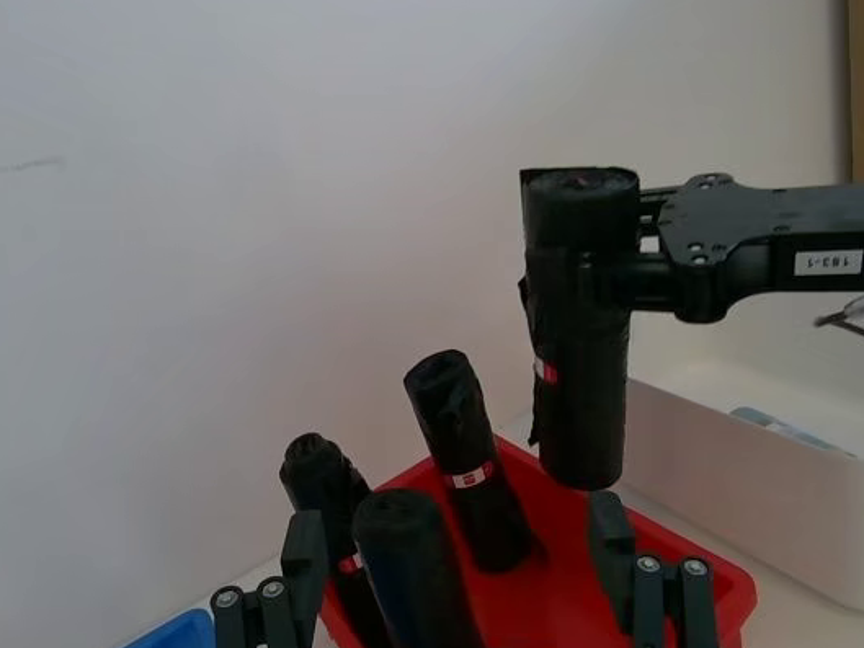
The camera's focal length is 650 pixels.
Q1. Can I get the width of the black roll @ (443,386) (cm)? Number only.
A1. 3.8

Q2. From the camera, how far is the black roll @ (443,386) (cm)? Number only.
A2. 39.5

